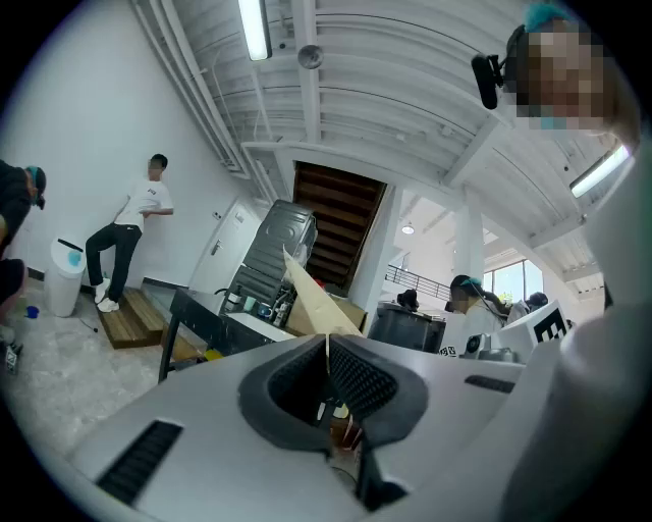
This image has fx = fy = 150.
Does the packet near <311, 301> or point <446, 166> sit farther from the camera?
Point <446, 166>.

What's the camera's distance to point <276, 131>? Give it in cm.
164.6 cm.

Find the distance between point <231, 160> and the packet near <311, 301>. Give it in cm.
278.9 cm.

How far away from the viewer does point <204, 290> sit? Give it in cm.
251.9 cm.

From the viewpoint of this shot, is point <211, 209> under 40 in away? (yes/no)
No.

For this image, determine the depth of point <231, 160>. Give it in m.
1.920 m.

